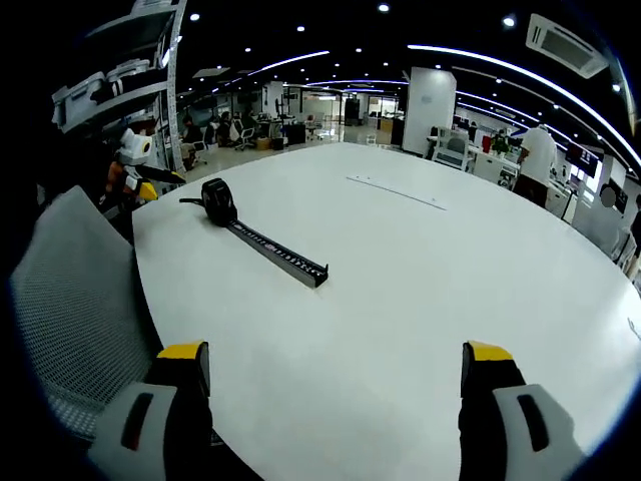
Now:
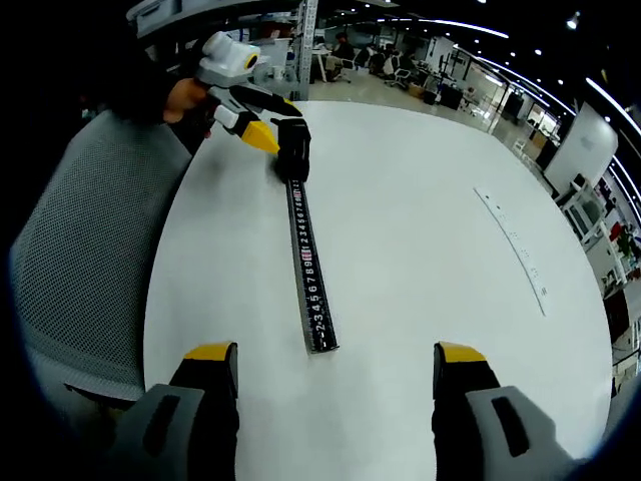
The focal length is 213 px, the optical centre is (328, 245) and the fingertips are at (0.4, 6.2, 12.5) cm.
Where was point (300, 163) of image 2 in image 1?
[229, 209]
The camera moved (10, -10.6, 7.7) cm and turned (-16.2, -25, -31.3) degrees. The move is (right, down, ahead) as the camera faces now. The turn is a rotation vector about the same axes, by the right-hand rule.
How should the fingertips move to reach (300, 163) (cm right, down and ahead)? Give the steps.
Match in image 1: (229, 209)
Lens distortion: too large to triangulate
Estimated depth: about 28.4 cm
Right of the camera: about -3.9 cm
Down from the camera: about -11.6 cm
Offset = (right, down, depth) - fingertips = (-3.9, -11.6, 28.4) - (0.4, 6.2, 12.5) = (-4.3, -17.8, 15.9) cm
Between the fingers? no
